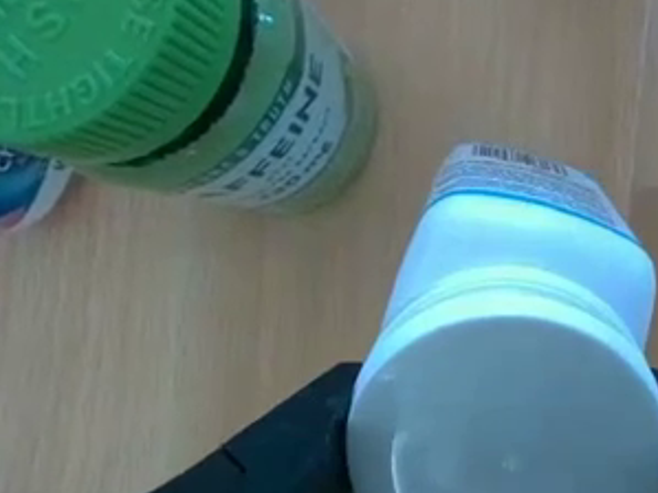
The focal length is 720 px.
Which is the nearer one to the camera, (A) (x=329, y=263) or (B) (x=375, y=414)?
(B) (x=375, y=414)

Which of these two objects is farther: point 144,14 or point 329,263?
point 329,263

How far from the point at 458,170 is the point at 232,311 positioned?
0.088 m

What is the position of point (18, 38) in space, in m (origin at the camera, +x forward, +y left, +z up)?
(0.103, 0.041, 0.028)

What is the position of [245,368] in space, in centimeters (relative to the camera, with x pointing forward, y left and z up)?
(19.6, 2.2, -3.3)

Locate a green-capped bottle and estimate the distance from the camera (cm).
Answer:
(58, 18), 10.2 cm

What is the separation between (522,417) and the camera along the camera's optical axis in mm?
83

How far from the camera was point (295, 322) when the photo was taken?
19.3 centimetres

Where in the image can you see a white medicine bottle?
[511,392]

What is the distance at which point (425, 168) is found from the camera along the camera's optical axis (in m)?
0.186

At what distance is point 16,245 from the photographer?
0.214 meters

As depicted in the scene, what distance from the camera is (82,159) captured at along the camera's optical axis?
0.374ft

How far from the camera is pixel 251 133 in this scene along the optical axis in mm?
126

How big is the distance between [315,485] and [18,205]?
13.9 cm

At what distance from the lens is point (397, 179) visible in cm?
18.8

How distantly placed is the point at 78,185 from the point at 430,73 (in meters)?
0.102

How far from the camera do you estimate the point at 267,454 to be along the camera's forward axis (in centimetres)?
7.4
